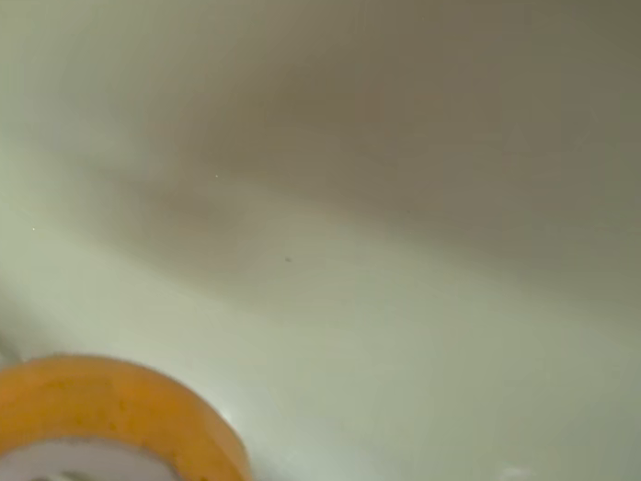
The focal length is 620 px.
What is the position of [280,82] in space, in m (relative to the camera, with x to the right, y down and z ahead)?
(-0.010, -0.036, 0.156)

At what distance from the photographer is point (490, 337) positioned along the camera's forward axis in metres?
0.180

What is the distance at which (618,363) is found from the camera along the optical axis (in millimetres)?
186

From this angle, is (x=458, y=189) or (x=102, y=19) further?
(x=458, y=189)

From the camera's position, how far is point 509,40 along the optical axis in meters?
0.163

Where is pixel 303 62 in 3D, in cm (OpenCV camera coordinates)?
(-0.4, -4.1, 15.6)

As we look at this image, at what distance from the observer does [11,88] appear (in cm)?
14.3

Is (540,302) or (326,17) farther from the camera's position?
(540,302)

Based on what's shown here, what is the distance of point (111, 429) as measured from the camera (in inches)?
3.18

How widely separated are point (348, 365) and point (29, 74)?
0.356 ft

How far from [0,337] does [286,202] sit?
8.5 cm

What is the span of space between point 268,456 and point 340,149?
7.9 centimetres

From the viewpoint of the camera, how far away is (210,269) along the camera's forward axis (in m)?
0.164

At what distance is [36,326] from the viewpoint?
6.22 inches

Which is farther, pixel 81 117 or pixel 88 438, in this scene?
pixel 81 117

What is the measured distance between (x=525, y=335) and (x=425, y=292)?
0.025 metres

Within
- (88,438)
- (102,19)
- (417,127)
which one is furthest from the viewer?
(417,127)

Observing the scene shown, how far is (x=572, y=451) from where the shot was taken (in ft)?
0.622

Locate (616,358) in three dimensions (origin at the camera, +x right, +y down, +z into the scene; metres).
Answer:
(0.065, 0.025, 0.186)

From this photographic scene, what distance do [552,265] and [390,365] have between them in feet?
0.143

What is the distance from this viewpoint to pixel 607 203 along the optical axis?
0.176 metres

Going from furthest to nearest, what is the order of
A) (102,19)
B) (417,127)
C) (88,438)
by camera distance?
(417,127) → (102,19) → (88,438)

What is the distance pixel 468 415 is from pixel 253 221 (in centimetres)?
7.0
